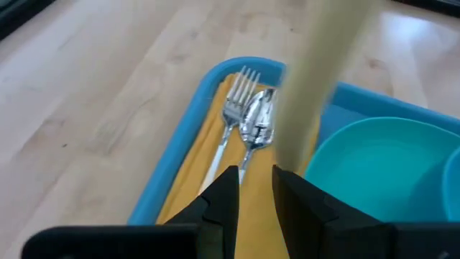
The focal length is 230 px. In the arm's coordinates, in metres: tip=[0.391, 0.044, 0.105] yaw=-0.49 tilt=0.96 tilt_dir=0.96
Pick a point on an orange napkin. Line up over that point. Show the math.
Orange napkin: at (259, 234)
Spot straight below the gripper: (224, 225)
Error right in the picture ~ 0.028 m
Error up in the picture ~ -0.009 m
Picture right, in the arm's axes = (cos(yaw), sin(yaw)) = (cos(-0.49), sin(-0.49)) = (0.882, -0.471)
Picture up, in the arm's axes = (-sin(yaw), cos(yaw)) = (0.471, 0.882)
Move = error right * picture right + error up * picture up = 0.028 * (0.882, -0.471) + (-0.009) * (0.471, 0.882) = (0.020, -0.021) m
New position = tip + move = (0.391, 0.044) + (0.020, -0.021) = (0.411, 0.023) m
Distance to move = sqrt(0.020**2 + (-0.021)**2) = 0.029 m
Lined up to begin with (within 0.02 m)? 0.029 >= 0.02, so no
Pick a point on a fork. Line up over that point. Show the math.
Fork: at (238, 96)
Spot straight below the gripper: (224, 225)
Error right in the picture ~ 0.010 m
Error up in the picture ~ 0.126 m
Picture right, in the arm's axes = (cos(yaw), sin(yaw)) = (cos(-0.49), sin(-0.49)) = (0.882, -0.471)
Picture up, in the arm's axes = (-sin(yaw), cos(yaw)) = (0.471, 0.882)
Move = error right * picture right + error up * picture up = 0.010 * (0.882, -0.471) + 0.126 * (0.471, 0.882) = (0.068, 0.106) m
New position = tip + move = (0.391, 0.044) + (0.068, 0.106) = (0.459, 0.150) m
Distance to move = sqrt(0.068**2 + 0.106**2) = 0.126 m
Lined up to begin with (within 0.02 m)? 0.126 >= 0.02, so no
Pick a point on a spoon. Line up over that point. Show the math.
Spoon: at (256, 123)
Spot straight below the gripper: (224, 225)
Error right in the picture ~ 0.026 m
Error up in the picture ~ 0.089 m
Picture right, in the arm's axes = (cos(yaw), sin(yaw)) = (cos(-0.49), sin(-0.49)) = (0.882, -0.471)
Picture up, in the arm's axes = (-sin(yaw), cos(yaw)) = (0.471, 0.882)
Move = error right * picture right + error up * picture up = 0.026 * (0.882, -0.471) + 0.089 * (0.471, 0.882) = (0.065, 0.066) m
New position = tip + move = (0.391, 0.044) + (0.065, 0.066) = (0.456, 0.110) m
Distance to move = sqrt(0.065**2 + 0.066**2) = 0.093 m
Lined up to begin with (within 0.02 m)? 0.093 >= 0.02, so no
